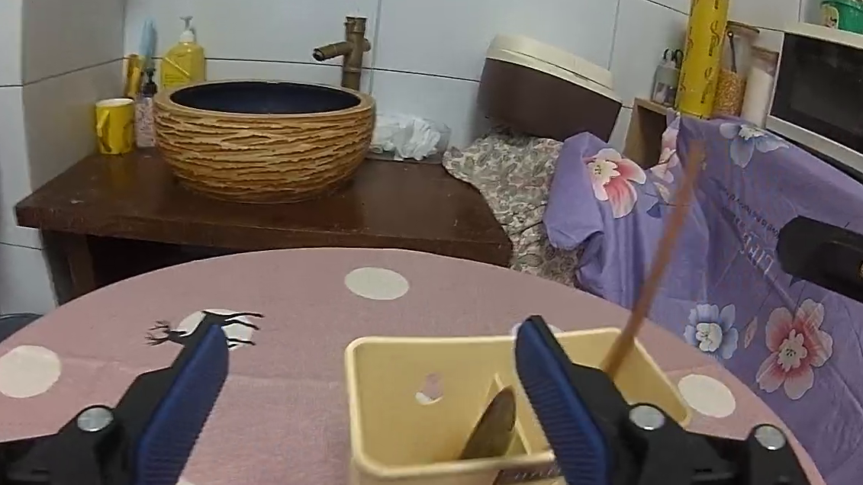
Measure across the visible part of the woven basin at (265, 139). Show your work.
Actual size: about 34.7 cm
Edges: (153, 139), (370, 145)
Size in the image = sqrt((370 - 153)^2 + (145 - 139)^2) = 217 px
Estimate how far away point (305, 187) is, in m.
0.69
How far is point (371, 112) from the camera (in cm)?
75.3
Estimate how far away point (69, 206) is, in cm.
61.4
